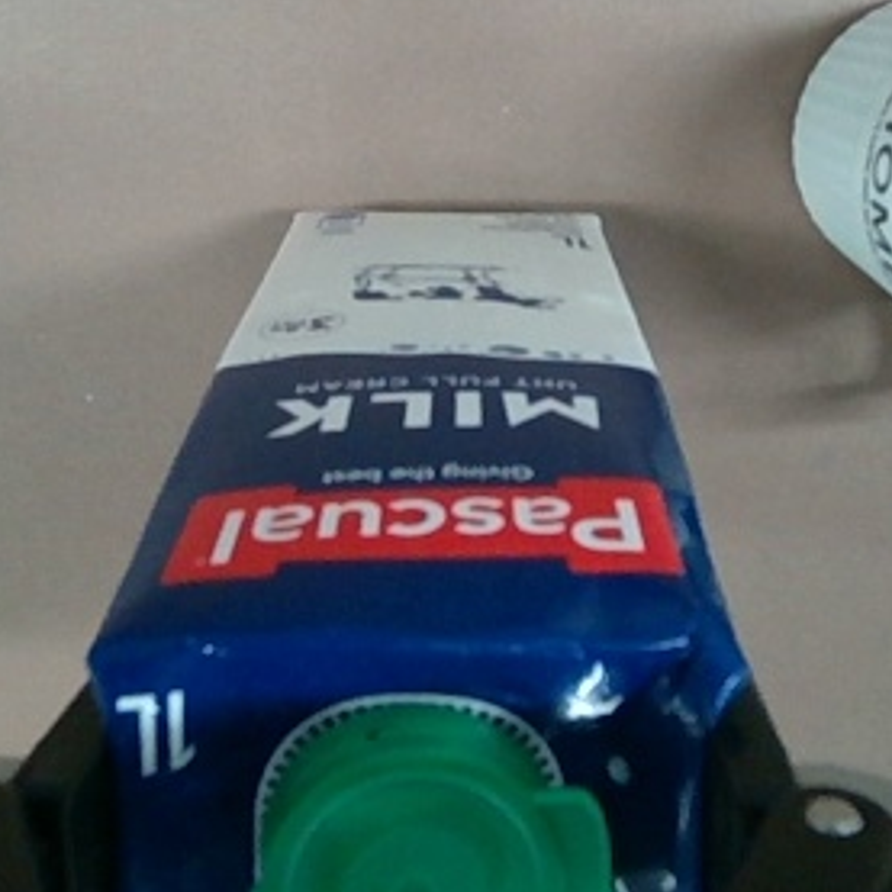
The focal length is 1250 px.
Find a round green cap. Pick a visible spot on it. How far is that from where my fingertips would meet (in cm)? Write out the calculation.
Where the fingertips would meet: pixel (427, 736), depth ≈ 16.4 cm
Round green cap: pixel (436, 877), depth ≈ 11.5 cm
Forward = object depth − fingertip depth = 11.5 − 16.4 = -4.9 cm
Right of the fingertips ≈ 0.4 cm
Down from the fingertips ≈ -0.6 cm
Distance = √(forward² + right² + down²) = √((-4.9)² + 0.4² + (-0.6)²) = 5.0 cm
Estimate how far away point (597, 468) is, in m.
0.16
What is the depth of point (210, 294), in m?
0.33
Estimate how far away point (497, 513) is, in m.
0.14
